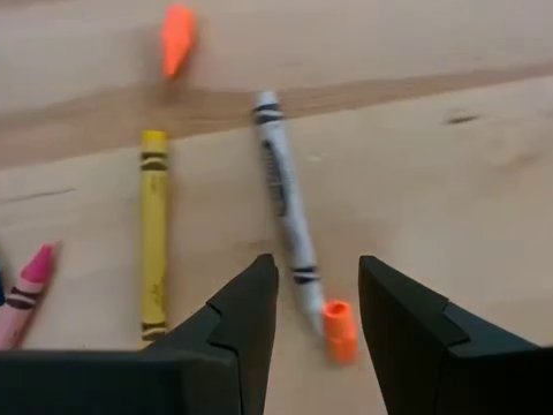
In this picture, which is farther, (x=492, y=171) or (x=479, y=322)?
(x=492, y=171)

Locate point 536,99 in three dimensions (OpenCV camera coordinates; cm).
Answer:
(10.9, -4.5, 15.3)

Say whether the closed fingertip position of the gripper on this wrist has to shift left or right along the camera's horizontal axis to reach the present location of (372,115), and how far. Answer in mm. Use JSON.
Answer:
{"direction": "right", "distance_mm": 25}

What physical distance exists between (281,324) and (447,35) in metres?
0.13

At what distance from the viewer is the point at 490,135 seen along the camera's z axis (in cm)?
15.1

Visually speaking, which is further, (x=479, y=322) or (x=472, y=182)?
(x=472, y=182)

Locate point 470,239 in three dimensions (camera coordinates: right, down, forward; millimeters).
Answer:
(80, 13, 150)

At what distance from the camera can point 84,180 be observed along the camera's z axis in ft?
0.46

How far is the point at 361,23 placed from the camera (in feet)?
0.48

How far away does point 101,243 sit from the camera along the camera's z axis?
0.14m

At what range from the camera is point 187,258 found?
141 millimetres

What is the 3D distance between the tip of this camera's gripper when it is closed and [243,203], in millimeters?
48

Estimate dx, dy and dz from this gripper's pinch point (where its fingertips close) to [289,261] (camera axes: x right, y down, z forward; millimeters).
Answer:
(-8, 1, 35)

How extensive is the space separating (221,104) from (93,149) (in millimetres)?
50

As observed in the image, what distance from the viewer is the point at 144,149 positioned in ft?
0.45

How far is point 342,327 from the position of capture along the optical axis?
138 millimetres

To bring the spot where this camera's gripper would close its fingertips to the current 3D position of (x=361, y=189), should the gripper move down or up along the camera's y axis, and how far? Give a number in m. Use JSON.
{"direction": "up", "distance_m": 0.027}

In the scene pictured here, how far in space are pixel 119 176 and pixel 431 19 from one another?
138 mm

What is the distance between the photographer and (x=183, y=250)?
141 millimetres

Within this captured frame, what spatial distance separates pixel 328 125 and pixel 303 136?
1.1 centimetres

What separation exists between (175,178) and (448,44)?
12.2cm

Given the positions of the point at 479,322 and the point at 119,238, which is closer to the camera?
the point at 479,322

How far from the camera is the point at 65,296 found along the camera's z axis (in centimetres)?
13.8

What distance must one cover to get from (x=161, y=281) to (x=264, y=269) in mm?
60

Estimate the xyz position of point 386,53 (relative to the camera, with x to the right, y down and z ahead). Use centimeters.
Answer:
(4.4, -6.1, 14.8)
